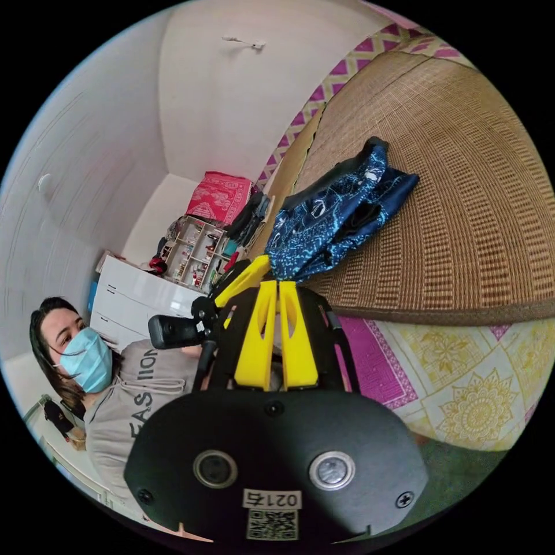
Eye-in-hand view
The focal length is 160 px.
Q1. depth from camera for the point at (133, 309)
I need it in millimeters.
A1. 2112 mm

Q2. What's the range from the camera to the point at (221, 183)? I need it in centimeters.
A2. 293.1 cm

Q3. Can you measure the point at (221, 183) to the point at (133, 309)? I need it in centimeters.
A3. 293.8 cm

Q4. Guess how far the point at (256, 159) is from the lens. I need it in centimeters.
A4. 243.1 cm

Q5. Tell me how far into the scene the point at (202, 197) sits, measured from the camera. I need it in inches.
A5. 113.0 in

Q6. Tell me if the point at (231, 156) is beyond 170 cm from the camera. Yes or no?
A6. yes

